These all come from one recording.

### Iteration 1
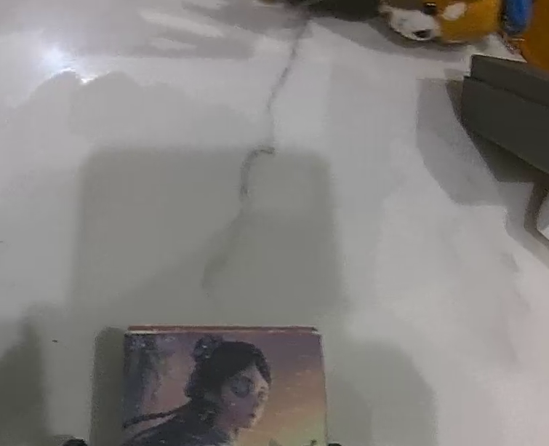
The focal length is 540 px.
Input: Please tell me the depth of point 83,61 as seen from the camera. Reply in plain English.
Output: Approximately 9.2 in.
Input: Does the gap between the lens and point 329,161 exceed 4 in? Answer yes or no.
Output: yes
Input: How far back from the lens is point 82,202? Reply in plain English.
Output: The camera is 7.7 in from point 82,202.
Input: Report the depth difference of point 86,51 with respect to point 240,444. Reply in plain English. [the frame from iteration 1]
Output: Approximately 4.6 in.
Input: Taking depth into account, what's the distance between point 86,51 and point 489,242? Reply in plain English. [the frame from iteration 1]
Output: Around 7.7 in, point to point.

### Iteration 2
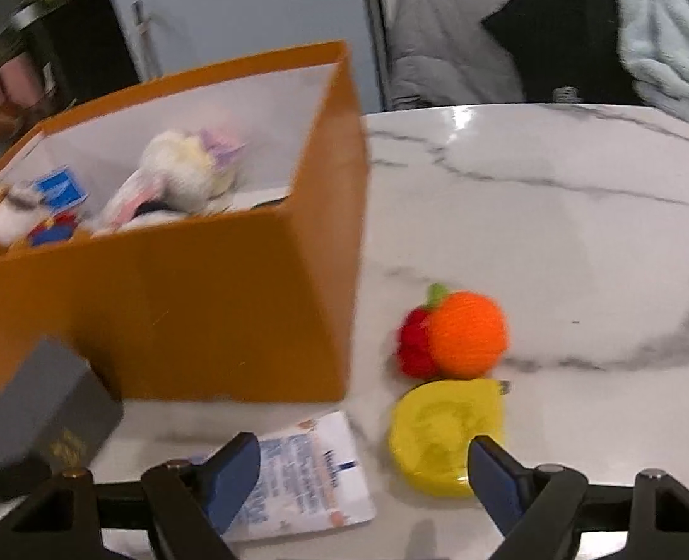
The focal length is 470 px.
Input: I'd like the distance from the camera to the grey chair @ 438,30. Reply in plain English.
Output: Roughly 29.0 in from the viewpoint.
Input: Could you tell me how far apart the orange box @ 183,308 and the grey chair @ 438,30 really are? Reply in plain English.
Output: It's about 29.2 in.
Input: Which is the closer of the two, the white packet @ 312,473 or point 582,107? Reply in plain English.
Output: The white packet @ 312,473 is closer.
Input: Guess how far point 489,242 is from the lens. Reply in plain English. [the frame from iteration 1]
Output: About 8.3 in.
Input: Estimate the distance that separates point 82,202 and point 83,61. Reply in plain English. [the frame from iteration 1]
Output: The distance is about 3.1 in.
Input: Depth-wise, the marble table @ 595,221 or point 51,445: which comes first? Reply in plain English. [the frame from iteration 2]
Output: The closer one is point 51,445.
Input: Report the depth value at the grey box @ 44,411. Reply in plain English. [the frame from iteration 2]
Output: Roughly 7.1 in from the viewpoint.
